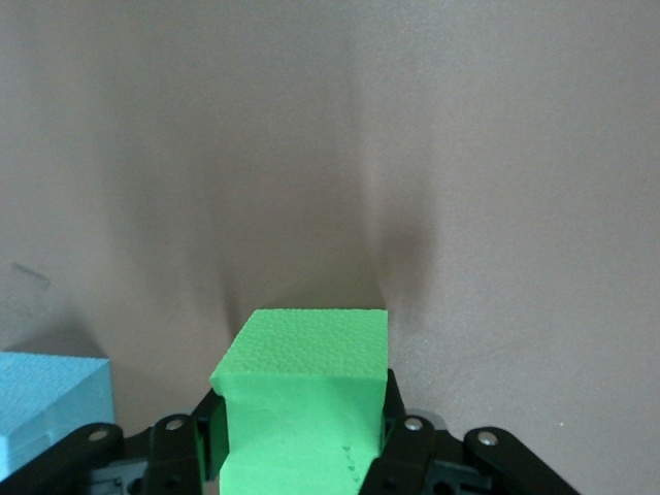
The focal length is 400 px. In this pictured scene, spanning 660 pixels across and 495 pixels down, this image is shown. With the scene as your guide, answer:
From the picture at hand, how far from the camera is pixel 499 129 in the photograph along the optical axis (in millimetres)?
162

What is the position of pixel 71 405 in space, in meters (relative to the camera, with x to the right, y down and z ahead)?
(-0.114, 0.067, 0.172)

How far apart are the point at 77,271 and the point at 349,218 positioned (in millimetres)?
132

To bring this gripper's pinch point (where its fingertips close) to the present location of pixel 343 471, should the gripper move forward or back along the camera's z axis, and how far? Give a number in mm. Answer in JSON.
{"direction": "back", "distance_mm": 35}

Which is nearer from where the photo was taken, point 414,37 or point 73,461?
point 73,461

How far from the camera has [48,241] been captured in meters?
0.19

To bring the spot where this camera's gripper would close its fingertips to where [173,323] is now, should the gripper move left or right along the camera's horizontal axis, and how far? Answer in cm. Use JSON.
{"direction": "left", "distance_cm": 6.6}

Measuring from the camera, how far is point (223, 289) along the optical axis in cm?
18.5

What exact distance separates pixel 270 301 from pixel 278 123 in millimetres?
79

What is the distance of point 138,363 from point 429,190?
0.16m

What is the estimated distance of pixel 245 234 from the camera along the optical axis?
0.586 feet

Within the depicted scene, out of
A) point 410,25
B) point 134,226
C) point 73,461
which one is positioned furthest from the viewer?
point 134,226

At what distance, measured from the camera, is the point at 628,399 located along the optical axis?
179 mm

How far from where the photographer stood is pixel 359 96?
163mm

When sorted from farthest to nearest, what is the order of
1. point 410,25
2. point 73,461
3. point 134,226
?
1. point 134,226
2. point 410,25
3. point 73,461

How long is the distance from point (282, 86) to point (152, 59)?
0.06 metres

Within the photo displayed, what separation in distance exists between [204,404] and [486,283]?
123 mm

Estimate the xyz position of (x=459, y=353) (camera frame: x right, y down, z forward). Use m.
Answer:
(0.057, 0.046, 0.181)

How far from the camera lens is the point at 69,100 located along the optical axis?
17.4cm

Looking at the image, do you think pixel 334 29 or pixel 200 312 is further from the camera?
pixel 200 312

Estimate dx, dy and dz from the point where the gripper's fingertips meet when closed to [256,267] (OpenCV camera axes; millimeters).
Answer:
(-24, -55, 17)

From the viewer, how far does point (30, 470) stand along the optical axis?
0.307 ft

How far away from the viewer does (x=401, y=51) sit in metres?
0.16

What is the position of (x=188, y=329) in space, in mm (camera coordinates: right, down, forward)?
(-69, 37, 190)

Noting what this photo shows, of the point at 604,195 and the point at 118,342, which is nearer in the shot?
the point at 604,195

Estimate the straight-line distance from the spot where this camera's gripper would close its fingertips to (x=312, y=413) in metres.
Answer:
0.04

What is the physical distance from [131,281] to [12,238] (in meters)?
0.06
